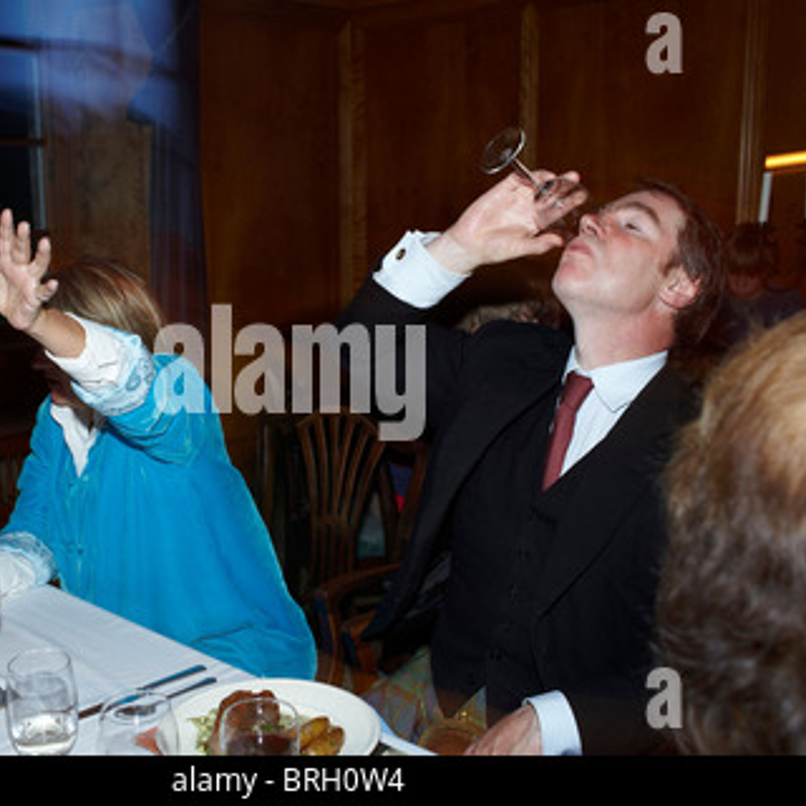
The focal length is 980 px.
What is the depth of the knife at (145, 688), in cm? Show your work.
Opposite edges: (77, 716), (206, 666)
Real size across the view: about 20.0 cm
Size in pixels = sqrt((206 - 77)^2 + (716 - 666)^2) = 138 px
Distance from the camera = focal length * real size / size in pixels = 980 * 20.0 / 138 = 142.0 cm
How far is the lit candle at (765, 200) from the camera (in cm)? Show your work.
Opposite edges: (768, 170), (762, 224)
Real size across the view: about 21.2 cm
Size in pixels = sqrt((768 - 762)^2 + (224 - 170)^2) = 54 px
Distance from the camera = focal length * real size / size in pixels = 980 * 21.2 / 54 = 384.7 cm
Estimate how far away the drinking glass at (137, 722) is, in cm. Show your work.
Opposite edges: (98, 721), (169, 722)
Real size across the view: about 9.2 cm
Size in pixels = sqrt((169 - 98)^2 + (722 - 721)^2) = 71 px
Distance from the camera = focal length * real size / size in pixels = 980 * 9.2 / 71 = 127.0 cm
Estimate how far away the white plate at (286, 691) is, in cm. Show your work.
Opposite edges: (162, 725), (381, 725)
Real size across the view: about 28.9 cm
Size in pixels = 381 - 162 = 219 px
Distance from the camera = focal length * real size / size in pixels = 980 * 28.9 / 219 = 129.3 cm
